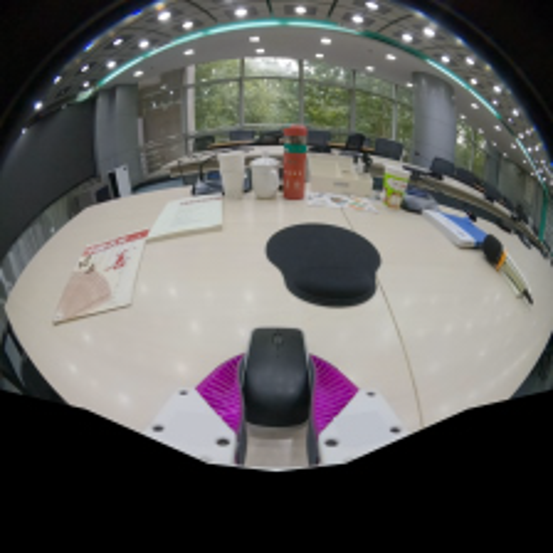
The scene depth at the surface at (391, 124) is thirteen feet.
The z-distance from the camera to the surface at (344, 139) is fourteen feet.
The surface at (122, 196) lies at roughly ten feet from the camera.
The estimated depth of the surface at (275, 198) from the camera is two feet.
Seen from the camera, the surface at (262, 137) lies at a depth of eight feet.
The surface at (275, 198) and the surface at (122, 196) sit about fourteen feet from each other.
